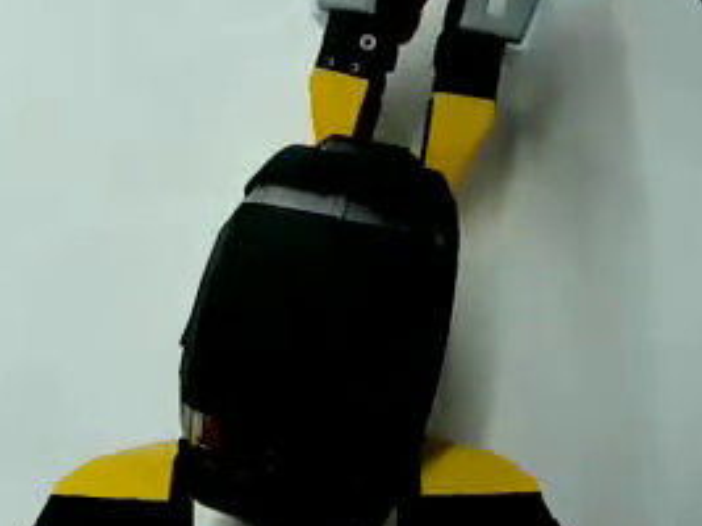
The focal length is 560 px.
Q1. Could you estimate how far point (130, 298) is from the camera?
A1. The depth is 0.176 meters.

Q2. I'd like to know the distance between point (563, 272) and point (666, 53).
A2. Close to 0.179 meters.

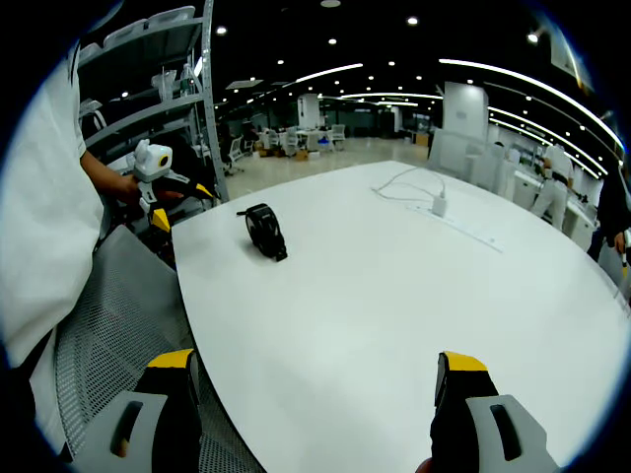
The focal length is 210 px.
Q3. Could you estimate how far point (351, 424) is from the camera?
A3. The depth is 0.149 meters.

Q4. I'd like to know the distance between point (281, 152) and point (346, 340).
A4. Close to 4.286 meters.

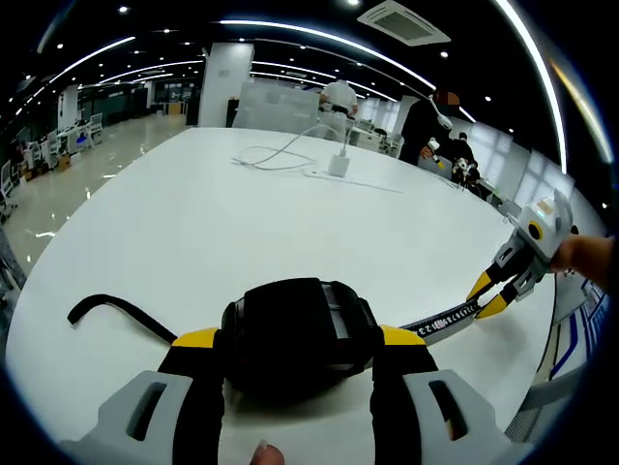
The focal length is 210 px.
Q5. Could you estimate how far point (171, 188) is from the camera?
A5. The depth is 0.294 meters.

Q6. I'd like to know the distance between point (303, 74) and point (171, 188).
A6. Close to 6.602 meters.

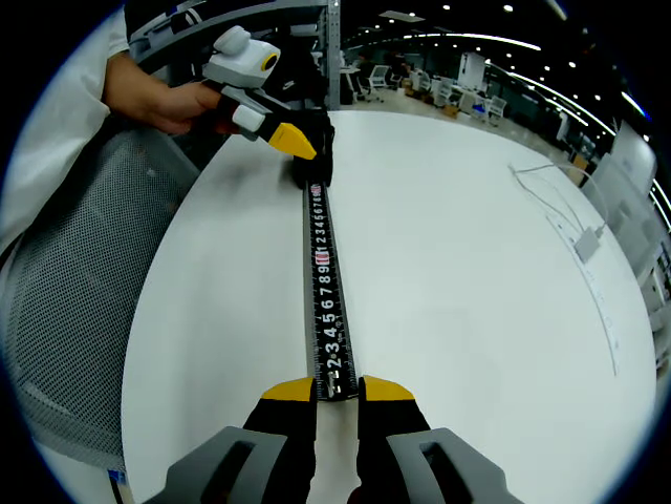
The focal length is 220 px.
Q7. Could you estimate how far point (505, 180) is from the camera?
A7. The depth is 0.300 meters.

Q8. I'd like to know the distance between point (341, 423) and point (417, 86).
A8. Close to 4.496 meters.

